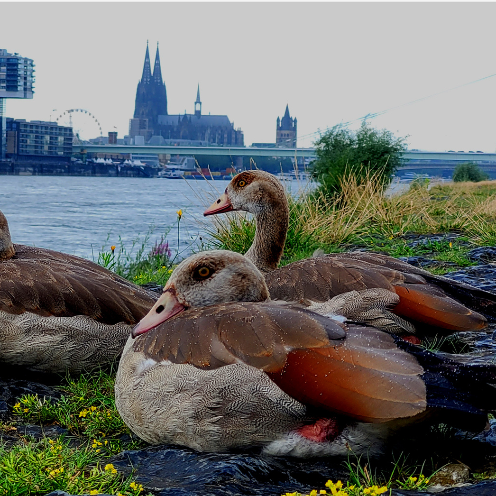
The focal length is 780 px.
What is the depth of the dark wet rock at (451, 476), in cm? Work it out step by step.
Edge pixels: (429, 478), (469, 472)
Physical size ≈ 18.0 cm
Apparent size = √((469 − 429)² + (478 − 472)²) = 40 px
Distance from the camera = focal length × physical size / apparent size = 780 × 18.0 / 40 = 351.0 cm
